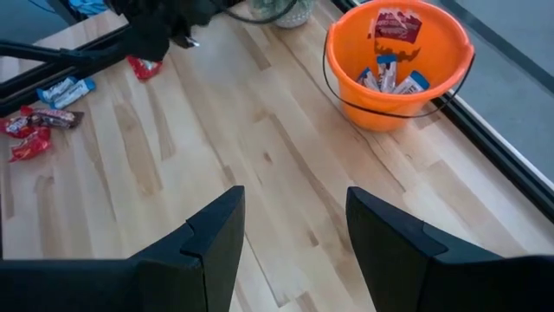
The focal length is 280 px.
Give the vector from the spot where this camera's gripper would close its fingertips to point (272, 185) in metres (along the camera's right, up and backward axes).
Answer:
(-0.016, -0.029, -0.323)

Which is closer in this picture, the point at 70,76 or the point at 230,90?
the point at 230,90

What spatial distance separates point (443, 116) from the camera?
0.440m

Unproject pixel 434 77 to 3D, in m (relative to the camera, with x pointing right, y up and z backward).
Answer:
(0.222, 0.106, -0.390)

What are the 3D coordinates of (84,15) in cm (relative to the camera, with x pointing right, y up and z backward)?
(-106.7, 77.1, -154.9)

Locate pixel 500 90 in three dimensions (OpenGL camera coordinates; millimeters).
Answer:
(1102, 309, -1363)

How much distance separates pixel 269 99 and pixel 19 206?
470 millimetres

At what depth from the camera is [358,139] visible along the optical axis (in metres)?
0.444

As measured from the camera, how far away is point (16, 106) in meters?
0.572

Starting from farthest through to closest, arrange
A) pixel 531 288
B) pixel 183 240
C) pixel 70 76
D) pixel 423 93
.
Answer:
pixel 70 76, pixel 423 93, pixel 183 240, pixel 531 288

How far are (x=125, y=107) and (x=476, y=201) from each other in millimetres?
606

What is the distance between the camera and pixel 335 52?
1.215ft

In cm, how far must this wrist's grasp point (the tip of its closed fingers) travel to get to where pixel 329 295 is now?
30.4

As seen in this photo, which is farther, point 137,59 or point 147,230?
point 137,59

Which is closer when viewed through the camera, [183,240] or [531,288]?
[531,288]

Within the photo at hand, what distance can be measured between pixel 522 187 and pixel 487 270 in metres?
0.442

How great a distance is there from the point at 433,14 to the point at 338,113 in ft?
0.609

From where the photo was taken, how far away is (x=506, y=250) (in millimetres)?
351

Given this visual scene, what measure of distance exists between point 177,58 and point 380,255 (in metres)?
0.592

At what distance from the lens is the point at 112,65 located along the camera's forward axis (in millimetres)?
595

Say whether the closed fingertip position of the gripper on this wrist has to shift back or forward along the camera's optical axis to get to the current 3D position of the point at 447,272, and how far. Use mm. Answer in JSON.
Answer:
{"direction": "back", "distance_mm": 53}

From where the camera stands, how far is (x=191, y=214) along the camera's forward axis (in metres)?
0.431

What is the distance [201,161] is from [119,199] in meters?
0.148

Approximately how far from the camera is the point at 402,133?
43.7 centimetres

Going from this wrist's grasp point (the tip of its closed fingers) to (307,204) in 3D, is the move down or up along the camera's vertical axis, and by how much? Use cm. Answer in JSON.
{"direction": "down", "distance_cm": 5.5}

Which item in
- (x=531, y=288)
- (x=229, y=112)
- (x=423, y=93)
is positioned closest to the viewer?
(x=531, y=288)

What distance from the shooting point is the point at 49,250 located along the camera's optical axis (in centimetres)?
43.8
